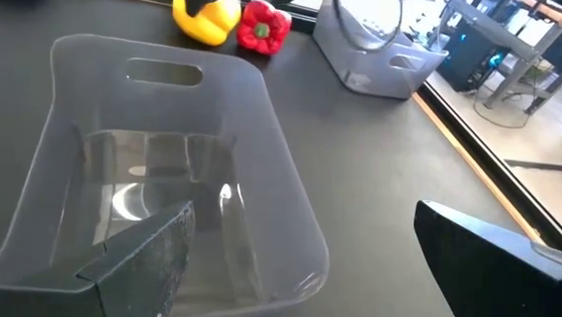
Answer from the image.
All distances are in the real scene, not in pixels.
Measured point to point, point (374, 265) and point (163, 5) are 0.454 metres apart.
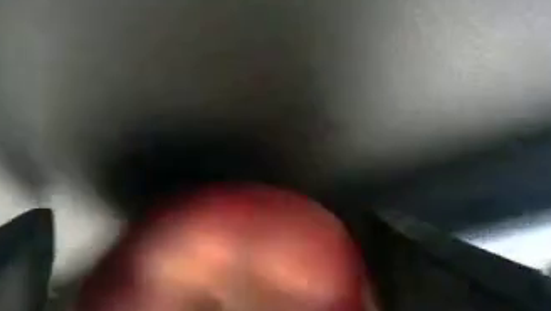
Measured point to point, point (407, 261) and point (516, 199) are 0.067 metres apart.
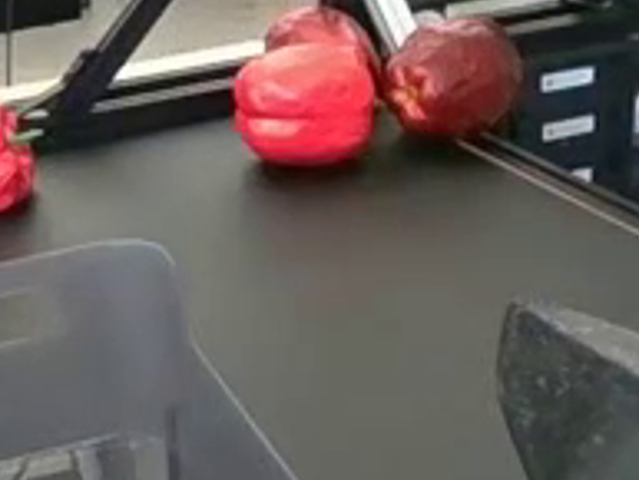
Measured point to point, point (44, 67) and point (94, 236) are 0.527 metres apart.
